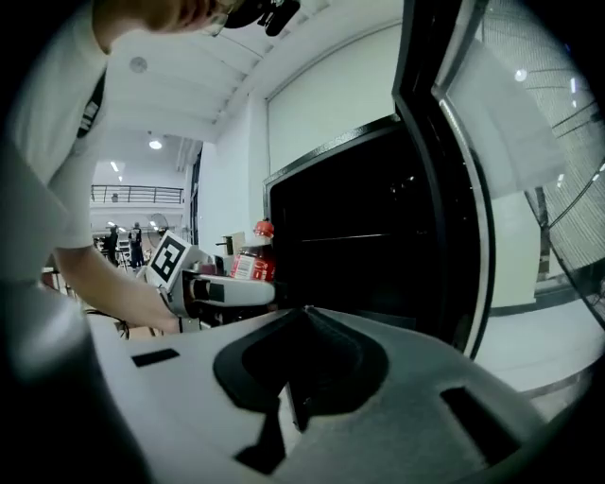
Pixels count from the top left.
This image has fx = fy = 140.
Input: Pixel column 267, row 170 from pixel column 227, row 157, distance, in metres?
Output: 0.7
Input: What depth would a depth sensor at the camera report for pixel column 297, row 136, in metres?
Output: 1.0
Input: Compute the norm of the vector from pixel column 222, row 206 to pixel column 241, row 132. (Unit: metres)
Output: 0.9
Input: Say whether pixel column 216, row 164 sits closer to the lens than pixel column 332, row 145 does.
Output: no
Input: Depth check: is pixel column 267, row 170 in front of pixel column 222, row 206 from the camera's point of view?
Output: yes
